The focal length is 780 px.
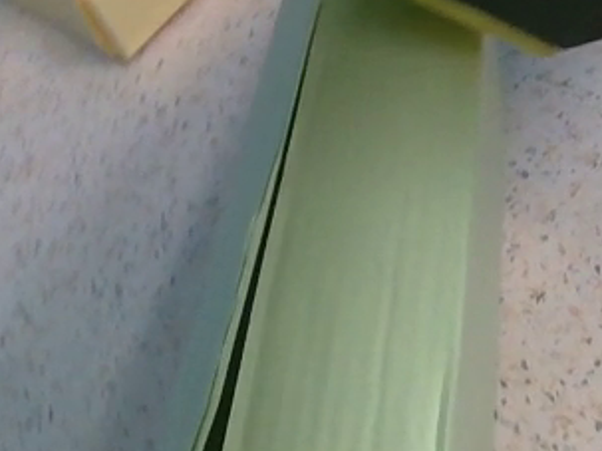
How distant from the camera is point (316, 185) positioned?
14.6 centimetres

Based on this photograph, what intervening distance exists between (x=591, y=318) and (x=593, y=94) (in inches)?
3.40

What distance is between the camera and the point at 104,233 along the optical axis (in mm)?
293

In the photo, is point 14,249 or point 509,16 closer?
point 509,16

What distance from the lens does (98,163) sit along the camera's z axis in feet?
1.027

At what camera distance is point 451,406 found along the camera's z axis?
0.127m

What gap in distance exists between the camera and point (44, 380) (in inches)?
10.43

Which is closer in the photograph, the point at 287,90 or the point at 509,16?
the point at 509,16

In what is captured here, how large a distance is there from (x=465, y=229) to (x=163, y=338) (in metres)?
0.146

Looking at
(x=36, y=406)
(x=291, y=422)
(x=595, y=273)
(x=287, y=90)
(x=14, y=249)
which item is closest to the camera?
(x=291, y=422)

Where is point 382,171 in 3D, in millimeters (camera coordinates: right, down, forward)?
(15, -10, 149)

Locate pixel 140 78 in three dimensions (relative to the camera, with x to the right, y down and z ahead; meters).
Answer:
(-0.070, -0.064, 0.335)

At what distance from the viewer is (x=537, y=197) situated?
0.257m

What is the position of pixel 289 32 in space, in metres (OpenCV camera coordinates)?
(-0.003, -0.044, 0.175)

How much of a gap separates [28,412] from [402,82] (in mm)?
178

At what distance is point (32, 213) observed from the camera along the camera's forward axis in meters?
0.308

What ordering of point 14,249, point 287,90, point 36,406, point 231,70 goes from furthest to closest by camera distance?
point 231,70 > point 14,249 > point 36,406 > point 287,90

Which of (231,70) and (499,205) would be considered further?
(231,70)

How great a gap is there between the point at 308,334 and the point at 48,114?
242 mm

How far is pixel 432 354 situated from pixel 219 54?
0.745 ft

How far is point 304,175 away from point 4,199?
0.687 ft

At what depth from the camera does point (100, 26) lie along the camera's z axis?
0.324 m

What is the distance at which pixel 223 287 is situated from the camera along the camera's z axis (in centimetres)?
14.5
